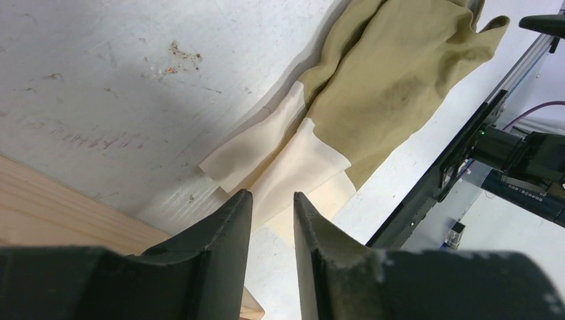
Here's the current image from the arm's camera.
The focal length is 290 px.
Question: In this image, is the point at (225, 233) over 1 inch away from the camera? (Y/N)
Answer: Y

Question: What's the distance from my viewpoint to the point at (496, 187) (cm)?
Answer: 81 centimeters

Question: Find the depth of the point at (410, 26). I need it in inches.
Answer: 8 inches

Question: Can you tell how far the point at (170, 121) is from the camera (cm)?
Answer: 13 centimeters

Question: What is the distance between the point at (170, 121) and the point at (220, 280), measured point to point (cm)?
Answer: 8 centimeters

